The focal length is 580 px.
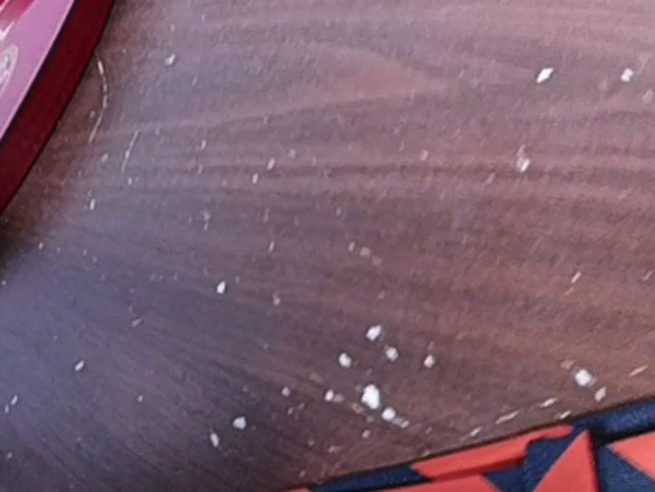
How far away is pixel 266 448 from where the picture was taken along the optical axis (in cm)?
14.4

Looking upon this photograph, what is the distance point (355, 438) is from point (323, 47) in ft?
0.403

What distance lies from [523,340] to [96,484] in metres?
0.144

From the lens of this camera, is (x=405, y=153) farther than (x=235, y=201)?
No

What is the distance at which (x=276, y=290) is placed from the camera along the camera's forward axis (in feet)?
0.527

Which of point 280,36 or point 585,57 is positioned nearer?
point 585,57

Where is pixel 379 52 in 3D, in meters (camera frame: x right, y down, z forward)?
(0.016, -0.059, 0.171)

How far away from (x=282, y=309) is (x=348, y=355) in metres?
0.026

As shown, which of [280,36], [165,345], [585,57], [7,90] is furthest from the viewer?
[7,90]

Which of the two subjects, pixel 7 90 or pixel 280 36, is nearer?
pixel 280 36

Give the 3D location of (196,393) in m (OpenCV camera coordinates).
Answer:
(-0.038, 0.043, 0.164)

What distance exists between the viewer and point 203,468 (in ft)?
0.501

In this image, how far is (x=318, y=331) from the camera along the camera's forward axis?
14.9 cm

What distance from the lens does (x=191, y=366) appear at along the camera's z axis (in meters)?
0.168

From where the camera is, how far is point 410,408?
5.03 inches

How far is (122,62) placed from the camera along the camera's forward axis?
0.260 meters

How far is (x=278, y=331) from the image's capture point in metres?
0.155

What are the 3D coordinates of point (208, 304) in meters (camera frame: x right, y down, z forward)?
(-0.036, 0.018, 0.173)

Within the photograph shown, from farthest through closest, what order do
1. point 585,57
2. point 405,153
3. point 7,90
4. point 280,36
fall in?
point 7,90 > point 280,36 > point 405,153 > point 585,57

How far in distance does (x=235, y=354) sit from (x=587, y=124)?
0.365 ft

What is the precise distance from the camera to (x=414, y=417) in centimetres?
12.7

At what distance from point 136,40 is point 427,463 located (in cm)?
23.4
